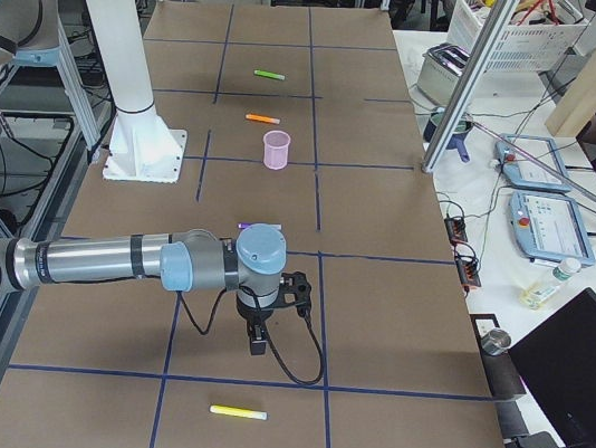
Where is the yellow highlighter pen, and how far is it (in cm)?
(221, 410), 97.1 cm
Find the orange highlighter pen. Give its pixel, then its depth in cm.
(250, 116), 161.4 cm
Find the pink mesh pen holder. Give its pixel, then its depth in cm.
(276, 150), 138.3 cm
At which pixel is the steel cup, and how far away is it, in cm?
(497, 341), 109.5 cm
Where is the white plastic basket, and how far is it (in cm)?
(537, 35), 184.4 cm
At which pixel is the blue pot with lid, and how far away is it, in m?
(464, 125), 1.637 m
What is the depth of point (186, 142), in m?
1.53
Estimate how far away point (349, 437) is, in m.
0.94
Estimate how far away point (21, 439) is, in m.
0.94
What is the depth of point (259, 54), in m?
1.89
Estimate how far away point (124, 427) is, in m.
0.96
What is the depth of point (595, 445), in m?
0.83
